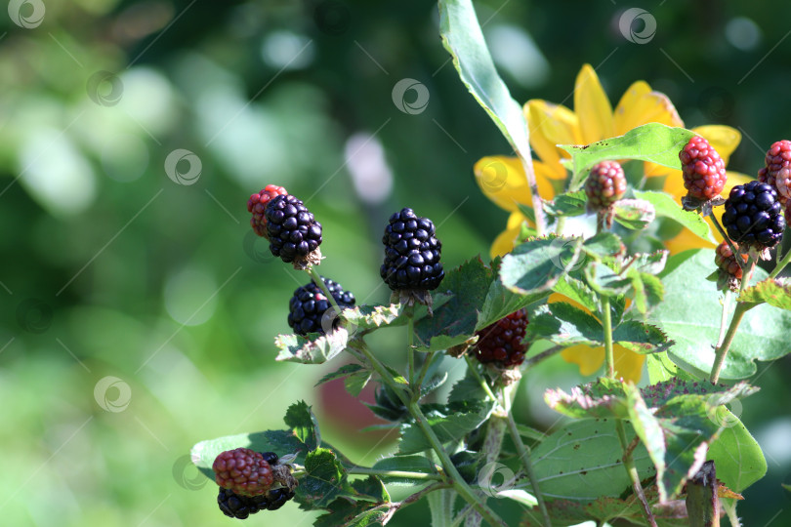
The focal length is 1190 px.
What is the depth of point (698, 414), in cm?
26.6
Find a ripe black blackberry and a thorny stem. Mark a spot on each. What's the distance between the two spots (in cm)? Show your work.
Ripe black blackberry: at (411, 254), depth: about 30.5 cm
Thorny stem: at (731, 328), depth: about 28.8 cm
Gap across the image: about 8.0 cm
Depth gap = 30.5 - 28.8 = 1.7 cm
Distance = sqrt(gap across the image^2 + depth gap^2) = sqrt(8.0^2 + 1.7^2) = 8.2 cm
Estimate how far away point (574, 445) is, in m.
0.340
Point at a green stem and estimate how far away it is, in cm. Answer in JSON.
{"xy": [393, 473], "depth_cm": 30.0}
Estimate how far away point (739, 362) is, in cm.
34.9
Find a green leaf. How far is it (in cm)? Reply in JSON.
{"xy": [630, 148], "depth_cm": 32.5}
